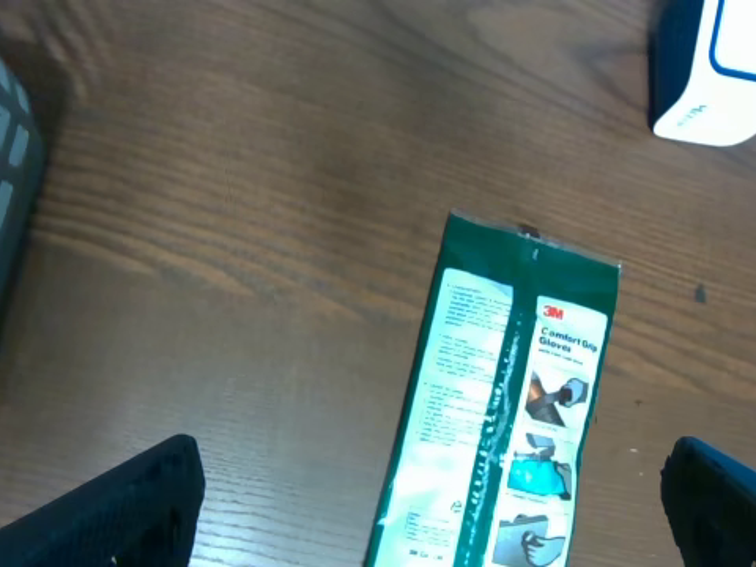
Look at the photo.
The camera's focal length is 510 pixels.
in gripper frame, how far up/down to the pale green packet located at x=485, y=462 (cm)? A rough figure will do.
down by 19 cm
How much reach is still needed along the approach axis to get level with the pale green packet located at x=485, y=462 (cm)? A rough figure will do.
19 cm
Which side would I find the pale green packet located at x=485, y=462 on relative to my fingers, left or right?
right
